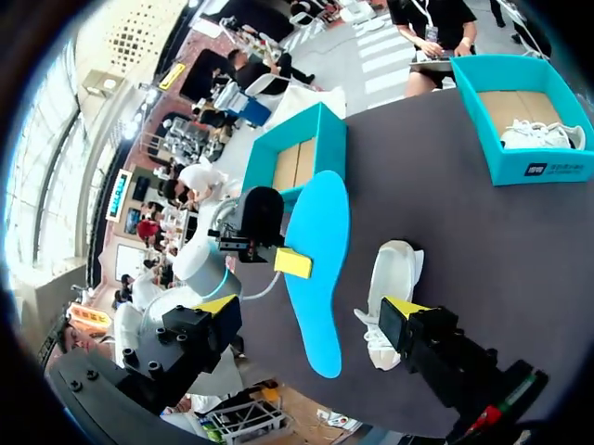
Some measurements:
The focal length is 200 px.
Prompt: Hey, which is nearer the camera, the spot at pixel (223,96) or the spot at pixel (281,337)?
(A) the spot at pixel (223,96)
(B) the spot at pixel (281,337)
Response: (B) the spot at pixel (281,337)

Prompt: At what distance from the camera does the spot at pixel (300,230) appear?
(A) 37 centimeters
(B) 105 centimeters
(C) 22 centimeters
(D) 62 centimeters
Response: (C) 22 centimeters

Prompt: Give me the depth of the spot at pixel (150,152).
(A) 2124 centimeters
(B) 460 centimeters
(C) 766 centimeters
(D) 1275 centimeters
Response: (B) 460 centimeters

